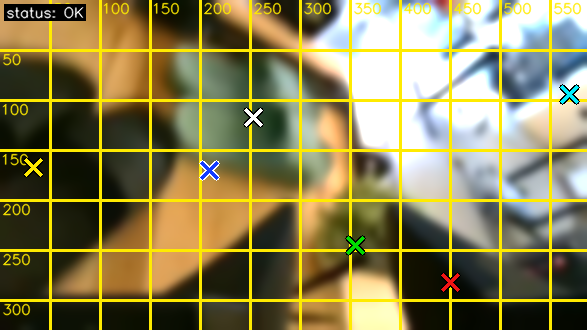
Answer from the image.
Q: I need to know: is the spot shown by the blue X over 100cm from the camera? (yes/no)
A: No
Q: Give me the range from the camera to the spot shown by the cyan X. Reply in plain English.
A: Depth: 440.7cm.
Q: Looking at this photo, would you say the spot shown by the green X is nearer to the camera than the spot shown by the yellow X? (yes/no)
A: No
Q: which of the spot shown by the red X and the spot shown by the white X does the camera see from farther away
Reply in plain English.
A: The spot shown by the white X.
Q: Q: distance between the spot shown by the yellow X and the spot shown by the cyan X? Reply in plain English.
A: approx 554.3cm
